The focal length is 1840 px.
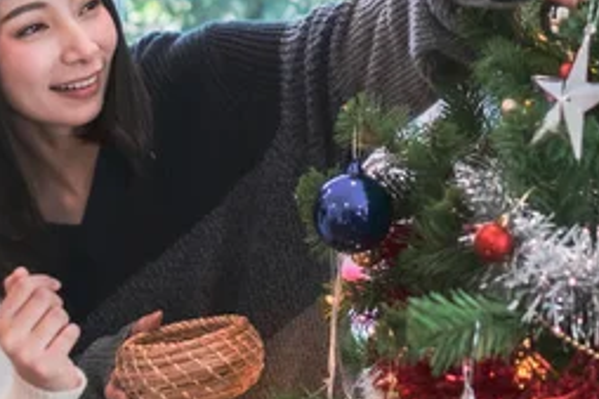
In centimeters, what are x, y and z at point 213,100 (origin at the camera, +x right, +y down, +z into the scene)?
(-9, -10, 190)

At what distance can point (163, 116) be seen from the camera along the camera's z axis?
1.92 m

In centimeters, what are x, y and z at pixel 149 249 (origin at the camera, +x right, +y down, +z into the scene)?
(-15, 5, 186)

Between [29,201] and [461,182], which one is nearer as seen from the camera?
[461,182]

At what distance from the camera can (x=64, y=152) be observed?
74.1 inches

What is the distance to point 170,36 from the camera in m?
2.00

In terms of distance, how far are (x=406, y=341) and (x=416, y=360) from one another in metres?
0.03

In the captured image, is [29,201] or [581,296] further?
[29,201]

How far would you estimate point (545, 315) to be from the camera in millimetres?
1184

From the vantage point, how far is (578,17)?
1.21m

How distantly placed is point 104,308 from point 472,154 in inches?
25.3

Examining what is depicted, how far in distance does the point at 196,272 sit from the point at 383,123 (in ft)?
1.73

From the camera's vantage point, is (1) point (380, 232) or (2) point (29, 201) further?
(2) point (29, 201)

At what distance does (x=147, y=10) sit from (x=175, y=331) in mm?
1800

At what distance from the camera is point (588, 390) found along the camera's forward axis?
1.19m

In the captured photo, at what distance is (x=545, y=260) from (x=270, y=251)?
0.71 m

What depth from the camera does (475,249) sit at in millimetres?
1194

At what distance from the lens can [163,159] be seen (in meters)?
1.88

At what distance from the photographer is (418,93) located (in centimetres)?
164

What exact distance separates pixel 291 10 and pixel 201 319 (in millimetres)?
1652

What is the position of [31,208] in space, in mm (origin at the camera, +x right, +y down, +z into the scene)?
(-266, 9, 1829)
